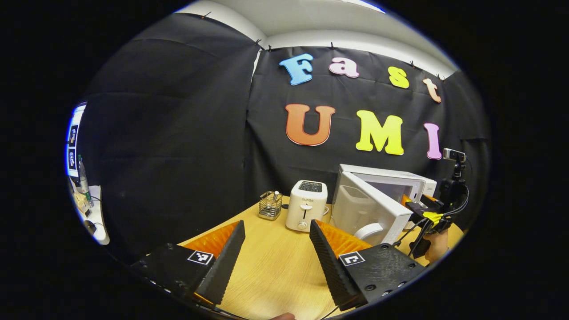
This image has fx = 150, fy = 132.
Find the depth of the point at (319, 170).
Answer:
around 82.7 cm
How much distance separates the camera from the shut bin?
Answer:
I can't see the shut bin here.
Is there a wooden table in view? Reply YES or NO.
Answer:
YES
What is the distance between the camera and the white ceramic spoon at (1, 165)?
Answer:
I can't tell, because I don't see any white ceramic spoon.
